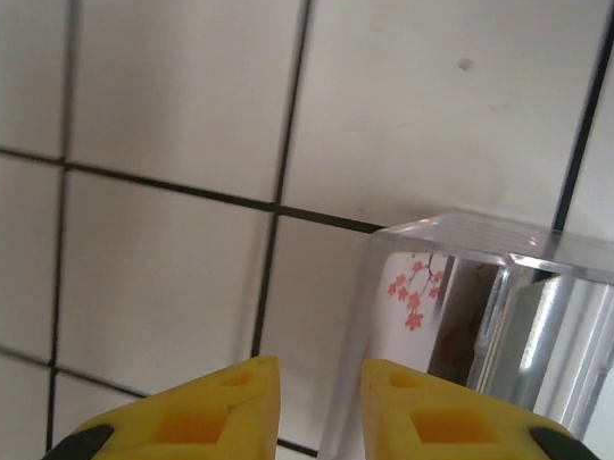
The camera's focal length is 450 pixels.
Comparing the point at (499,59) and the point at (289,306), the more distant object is the point at (289,306).
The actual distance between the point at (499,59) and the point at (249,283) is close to 12.4 cm.
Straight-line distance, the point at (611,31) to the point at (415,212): 8.4 cm.
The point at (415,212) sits 16.3 cm from the camera.
